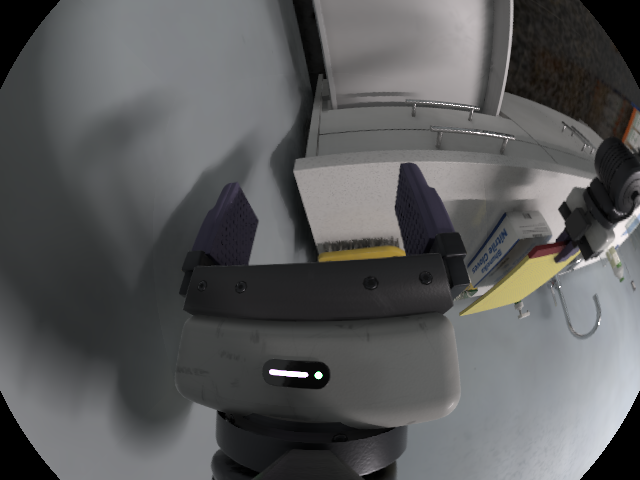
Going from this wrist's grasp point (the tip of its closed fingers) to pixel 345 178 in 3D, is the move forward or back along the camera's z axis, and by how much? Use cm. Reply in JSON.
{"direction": "forward", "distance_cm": 14.2}

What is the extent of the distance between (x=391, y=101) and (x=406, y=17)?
27.8cm

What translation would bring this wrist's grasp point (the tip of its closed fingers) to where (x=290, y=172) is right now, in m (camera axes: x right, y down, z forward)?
(-0.063, -0.116, 0.310)

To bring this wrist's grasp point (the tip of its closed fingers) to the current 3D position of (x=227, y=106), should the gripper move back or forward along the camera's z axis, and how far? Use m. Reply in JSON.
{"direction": "forward", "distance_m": 0.056}

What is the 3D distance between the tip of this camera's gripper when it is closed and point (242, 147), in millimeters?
155

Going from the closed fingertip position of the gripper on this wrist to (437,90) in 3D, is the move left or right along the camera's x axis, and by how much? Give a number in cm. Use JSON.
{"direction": "right", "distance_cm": 36.1}

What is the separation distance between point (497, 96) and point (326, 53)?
528 millimetres

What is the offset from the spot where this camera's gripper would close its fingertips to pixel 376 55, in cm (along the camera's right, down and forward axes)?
(15.5, -47.7, 28.7)

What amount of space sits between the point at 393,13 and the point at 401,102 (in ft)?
0.939

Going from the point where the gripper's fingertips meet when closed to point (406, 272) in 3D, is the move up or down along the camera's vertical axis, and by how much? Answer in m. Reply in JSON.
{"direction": "down", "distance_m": 0.039}

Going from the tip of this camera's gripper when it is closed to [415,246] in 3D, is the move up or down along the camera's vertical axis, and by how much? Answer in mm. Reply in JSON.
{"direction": "down", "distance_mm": 31}

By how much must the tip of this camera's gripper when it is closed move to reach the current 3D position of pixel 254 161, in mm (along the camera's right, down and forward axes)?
(-86, -75, 130)

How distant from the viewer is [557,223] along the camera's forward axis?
0.981ft

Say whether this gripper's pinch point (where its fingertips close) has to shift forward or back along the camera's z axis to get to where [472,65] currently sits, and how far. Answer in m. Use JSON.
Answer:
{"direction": "forward", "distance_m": 0.241}

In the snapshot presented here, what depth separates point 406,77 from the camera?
0.457m

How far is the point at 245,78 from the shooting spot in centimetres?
21.7

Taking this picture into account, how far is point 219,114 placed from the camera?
171 mm

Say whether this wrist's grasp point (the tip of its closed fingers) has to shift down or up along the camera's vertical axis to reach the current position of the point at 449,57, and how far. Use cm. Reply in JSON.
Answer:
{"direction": "up", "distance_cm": 50.1}

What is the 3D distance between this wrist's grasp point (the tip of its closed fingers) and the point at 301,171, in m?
0.148

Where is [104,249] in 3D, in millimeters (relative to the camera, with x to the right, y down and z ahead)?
(-106, 5, 66)
